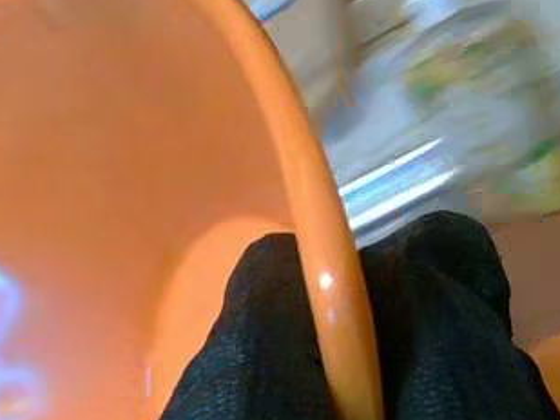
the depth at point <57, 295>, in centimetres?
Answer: 20.6 cm
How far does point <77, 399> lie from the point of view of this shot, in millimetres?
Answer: 207 mm
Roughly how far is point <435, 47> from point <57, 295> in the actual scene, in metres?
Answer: 0.288 m
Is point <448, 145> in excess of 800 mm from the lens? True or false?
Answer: false
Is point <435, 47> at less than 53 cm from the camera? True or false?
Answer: true
